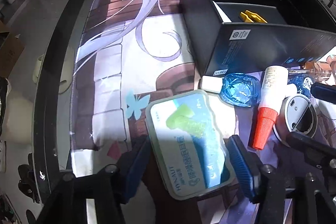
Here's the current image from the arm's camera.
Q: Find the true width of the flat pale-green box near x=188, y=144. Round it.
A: About 2 inches.
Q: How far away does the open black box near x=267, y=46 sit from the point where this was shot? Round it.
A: About 4 inches.
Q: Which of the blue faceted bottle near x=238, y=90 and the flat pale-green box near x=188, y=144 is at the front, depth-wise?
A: The flat pale-green box.
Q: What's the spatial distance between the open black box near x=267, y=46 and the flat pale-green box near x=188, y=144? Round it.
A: About 4 inches.
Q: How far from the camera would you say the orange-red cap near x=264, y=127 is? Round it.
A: About 5 inches.
